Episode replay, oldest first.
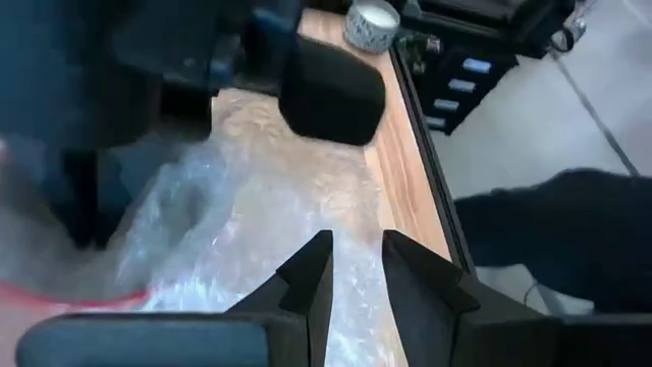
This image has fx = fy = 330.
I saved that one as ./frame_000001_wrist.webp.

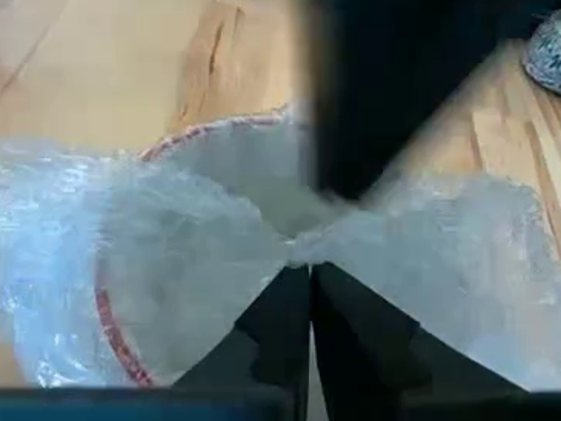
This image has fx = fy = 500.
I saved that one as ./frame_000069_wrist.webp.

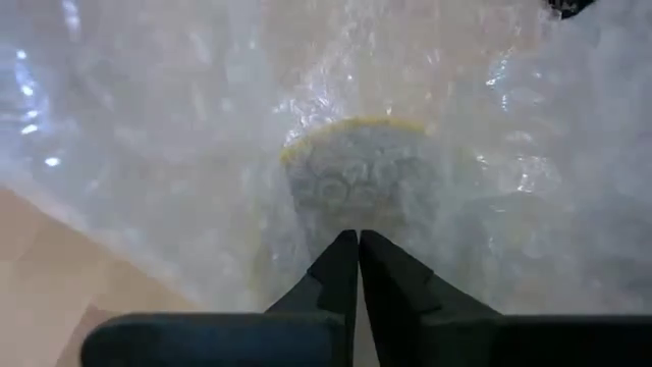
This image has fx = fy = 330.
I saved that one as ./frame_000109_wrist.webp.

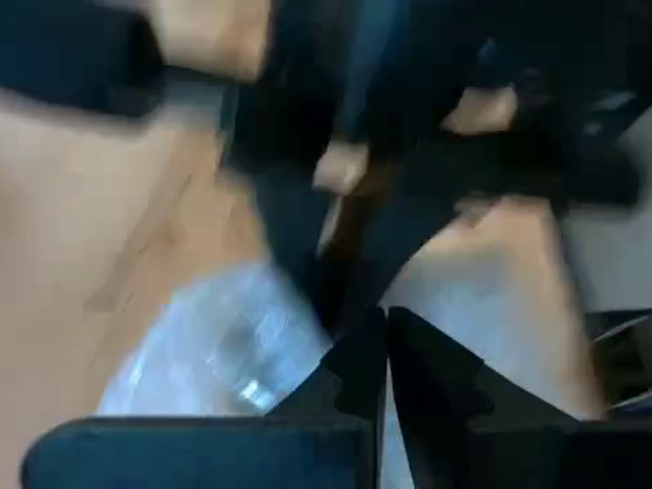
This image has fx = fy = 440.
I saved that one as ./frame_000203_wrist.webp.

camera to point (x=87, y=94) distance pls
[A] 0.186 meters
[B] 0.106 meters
B
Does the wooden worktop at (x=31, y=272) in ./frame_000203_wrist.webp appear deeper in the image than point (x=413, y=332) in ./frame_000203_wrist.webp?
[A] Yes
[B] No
A
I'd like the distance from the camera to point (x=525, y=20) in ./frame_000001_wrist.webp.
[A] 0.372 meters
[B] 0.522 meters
B
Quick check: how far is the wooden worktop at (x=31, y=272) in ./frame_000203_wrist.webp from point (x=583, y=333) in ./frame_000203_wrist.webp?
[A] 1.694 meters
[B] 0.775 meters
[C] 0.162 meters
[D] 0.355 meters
D
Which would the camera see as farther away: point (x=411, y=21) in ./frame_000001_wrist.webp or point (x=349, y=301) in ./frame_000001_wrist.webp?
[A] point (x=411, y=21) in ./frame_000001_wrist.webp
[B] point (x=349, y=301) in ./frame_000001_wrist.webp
A
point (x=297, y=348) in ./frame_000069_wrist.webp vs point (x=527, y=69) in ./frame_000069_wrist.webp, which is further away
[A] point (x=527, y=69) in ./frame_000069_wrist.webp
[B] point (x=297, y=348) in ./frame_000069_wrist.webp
A
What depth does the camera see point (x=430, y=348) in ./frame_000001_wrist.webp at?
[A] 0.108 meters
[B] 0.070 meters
B
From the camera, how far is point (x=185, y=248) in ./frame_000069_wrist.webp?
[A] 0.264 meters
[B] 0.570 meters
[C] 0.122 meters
C
